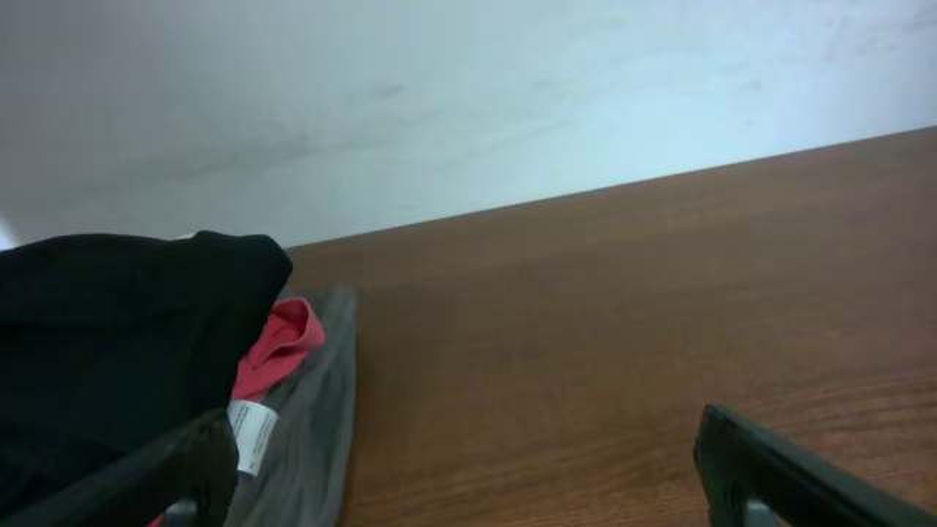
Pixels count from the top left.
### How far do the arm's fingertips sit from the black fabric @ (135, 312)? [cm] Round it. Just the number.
21

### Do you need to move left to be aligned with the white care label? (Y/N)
Y

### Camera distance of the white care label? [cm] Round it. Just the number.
24

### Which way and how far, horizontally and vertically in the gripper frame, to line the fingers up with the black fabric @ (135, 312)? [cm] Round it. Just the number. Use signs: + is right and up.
[-16, -5]

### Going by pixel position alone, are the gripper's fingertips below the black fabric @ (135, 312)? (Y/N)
Y

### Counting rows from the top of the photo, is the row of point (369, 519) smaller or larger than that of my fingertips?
larger

